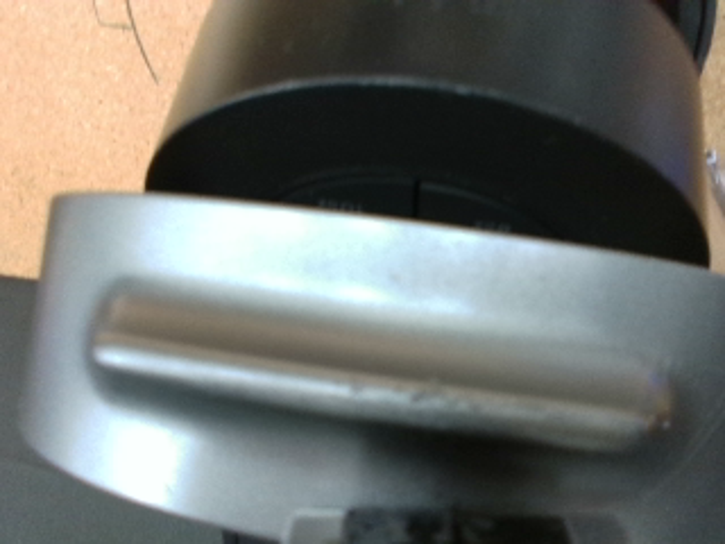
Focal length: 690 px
How far does the spot at <37, 153> lie from the point of view of this shot, in centimetres? Leave out the unit.
=> 54.7
Please report the distance between the lens and the spot at <10, 103>. Report lengths in centimetres. Leave out the unit.
=> 52.5
Give me the depth of the spot at <37, 37>. Report lengths in centimetres. Leave out the unit.
=> 48.9
Tell me the distance from the camera to the spot at <148, 121>. Report lengths in centimetres. Leave out the unit.
=> 51.4
Give me the range from the camera to the spot at <21, 64>. Report lengths in centimetres. Leave out the unit.
=> 50.4
Using depth, how far is the spot at <37, 37> from the spot at <10, 103>, in centimetres? Leave out the unit.
=> 6.4
What's the z-distance of the spot at <10, 420> from the camera, in centimetres? Leave out the unit.
=> 48.7
